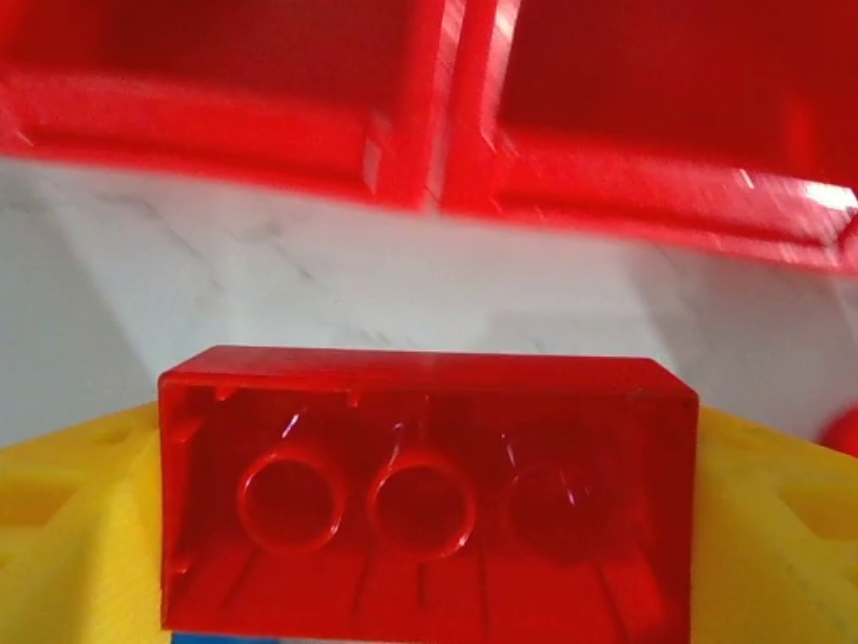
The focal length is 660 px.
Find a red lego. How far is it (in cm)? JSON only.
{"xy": [369, 496], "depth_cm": 7.9}
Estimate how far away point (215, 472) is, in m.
0.083
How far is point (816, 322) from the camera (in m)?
0.201
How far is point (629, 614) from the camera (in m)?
0.077
